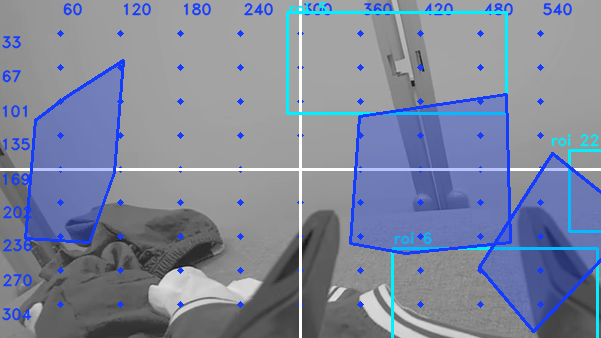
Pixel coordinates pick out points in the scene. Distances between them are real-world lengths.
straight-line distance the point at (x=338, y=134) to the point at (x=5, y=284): 29.2 inches
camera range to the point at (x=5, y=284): 41.2 inches
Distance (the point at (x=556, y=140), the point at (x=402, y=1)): 13.6 inches
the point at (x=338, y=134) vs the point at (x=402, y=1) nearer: the point at (x=402, y=1)
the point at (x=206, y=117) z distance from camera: 39.0 inches
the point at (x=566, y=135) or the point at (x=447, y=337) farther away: the point at (x=566, y=135)
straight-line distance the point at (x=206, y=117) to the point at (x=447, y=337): 32.9 inches
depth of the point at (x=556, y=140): 26.9 inches
